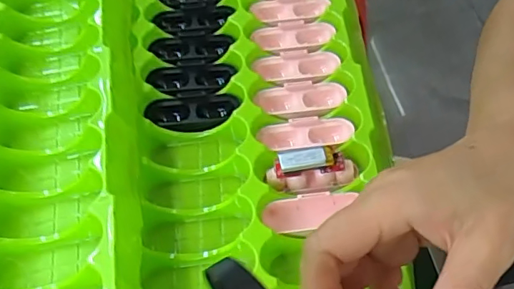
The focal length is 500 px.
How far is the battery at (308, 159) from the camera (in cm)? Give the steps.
Edge pixels: (275, 165), (333, 155)
Physical size: about 3.7 cm
Size in pixels = sqrt((333 - 275)^2 + (165 - 155)^2) = 59 px
Depth = focal length * physical size / size in pixels = 500 * 3.7 / 59 = 31.4 cm
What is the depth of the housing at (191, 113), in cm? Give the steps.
Edge pixels: (143, 113), (239, 104)
Physical size: about 6.9 cm
Size in pixels = sqrt((239 - 143)^2 + (113 - 104)^2) = 96 px
Depth = focal length * physical size / size in pixels = 500 * 6.9 / 96 = 35.9 cm
